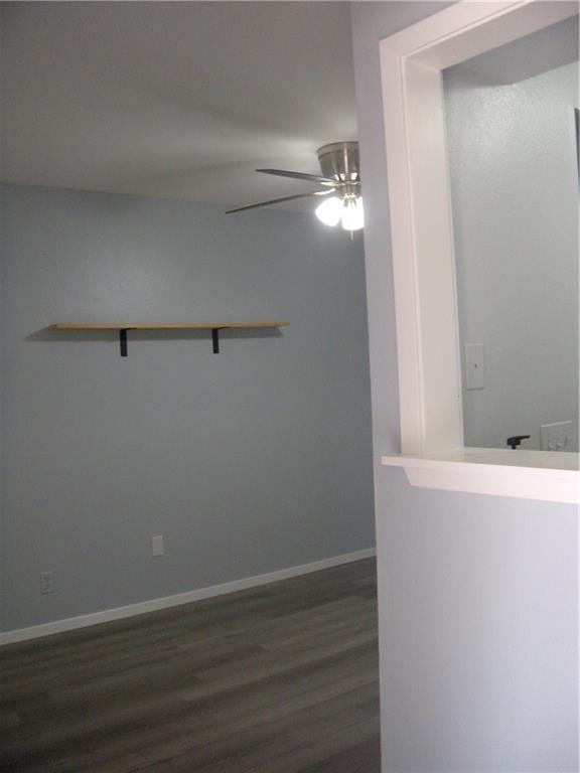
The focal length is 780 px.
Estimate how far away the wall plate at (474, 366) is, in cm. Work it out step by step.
Edge pixels: (474, 343), (475, 390)
Real span ≈ 12.0 cm
Apparent span = √((475 − 474)² + (390 − 343)²) = 47 px
Depth = focal length × real span ÷ apparent span = 780 × 12.0 ÷ 47 = 199.1 cm
